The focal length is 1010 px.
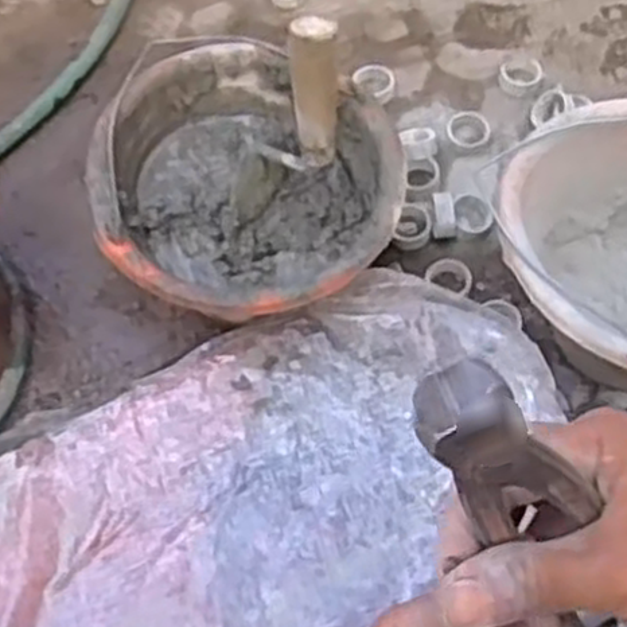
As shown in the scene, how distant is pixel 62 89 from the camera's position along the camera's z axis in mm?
1041

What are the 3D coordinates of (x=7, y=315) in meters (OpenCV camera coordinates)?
(-0.274, 0.001, 0.939)

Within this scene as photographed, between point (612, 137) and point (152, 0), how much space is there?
54.7cm

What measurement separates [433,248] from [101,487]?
0.361 metres

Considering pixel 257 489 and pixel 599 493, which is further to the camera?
pixel 257 489

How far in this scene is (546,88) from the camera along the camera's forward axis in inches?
40.25

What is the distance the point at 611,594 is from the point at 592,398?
57.0 cm

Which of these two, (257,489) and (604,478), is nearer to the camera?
(604,478)

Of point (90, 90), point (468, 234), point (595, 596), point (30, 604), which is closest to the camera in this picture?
point (595, 596)

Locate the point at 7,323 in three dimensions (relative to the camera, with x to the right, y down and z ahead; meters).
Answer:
(-0.273, 0.008, 0.938)

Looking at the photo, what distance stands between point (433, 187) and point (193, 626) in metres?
0.450

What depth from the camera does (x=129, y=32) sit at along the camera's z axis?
1.082m

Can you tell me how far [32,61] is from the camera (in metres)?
1.074

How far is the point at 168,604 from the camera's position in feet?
2.490

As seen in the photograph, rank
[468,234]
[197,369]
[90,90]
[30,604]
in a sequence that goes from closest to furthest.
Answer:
[30,604], [197,369], [468,234], [90,90]

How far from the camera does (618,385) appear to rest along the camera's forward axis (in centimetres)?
84.5

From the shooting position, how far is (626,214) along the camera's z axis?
0.876 m

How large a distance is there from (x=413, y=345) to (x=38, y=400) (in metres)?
0.340

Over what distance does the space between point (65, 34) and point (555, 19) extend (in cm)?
52.8

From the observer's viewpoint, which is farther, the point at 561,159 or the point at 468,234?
the point at 468,234

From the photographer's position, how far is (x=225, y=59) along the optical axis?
0.869 metres

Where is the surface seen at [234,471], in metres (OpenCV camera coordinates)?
(-0.060, 0.121, 0.796)

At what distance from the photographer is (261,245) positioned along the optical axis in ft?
2.776
